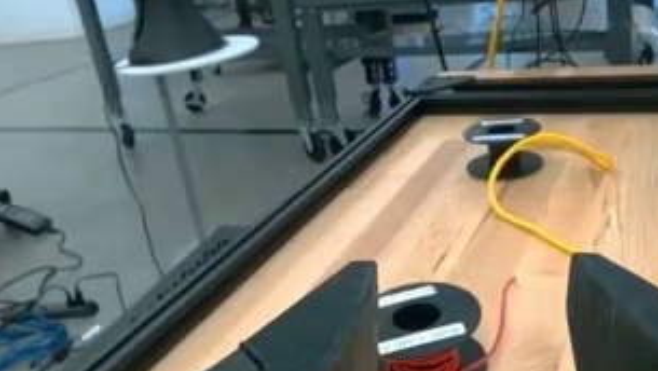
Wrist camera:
What's the range from the camera to the spot at pixel x=579, y=279? Answer in centimeters. Digits only. -> 9.6
depth of the spot at pixel x=111, y=31
Answer in centimeters. Digits only. -> 359.2
From where this photo was taken, how far away is the spot at pixel x=480, y=173? Answer in centimeters. Digits only. -> 60.2
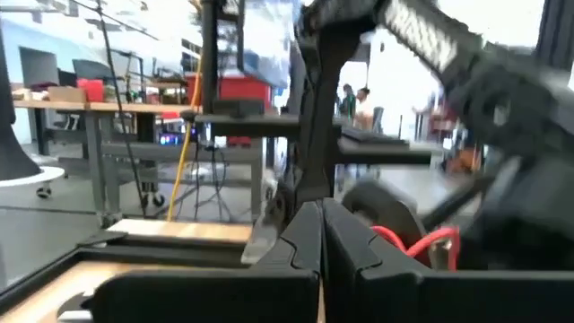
What's the range from the camera to the spot at pixel x=52, y=116? Answer in centimeters. Digits only. -> 303.3
depth of the spot at pixel x=31, y=225
Answer in centimeters. Digits only. -> 234.1
From where this photo was taken, how far away is the spot at pixel x=156, y=252? Answer in centimeters. Digits only. -> 50.3
